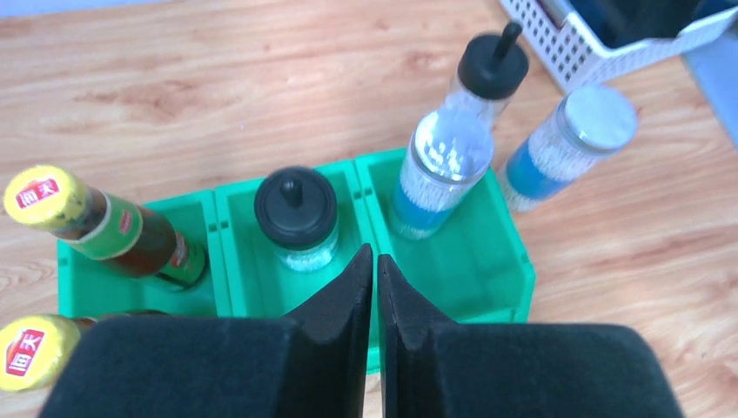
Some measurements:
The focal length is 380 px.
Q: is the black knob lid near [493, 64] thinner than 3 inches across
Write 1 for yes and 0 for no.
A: 1
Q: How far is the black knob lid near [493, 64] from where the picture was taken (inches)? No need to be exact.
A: 13 inches
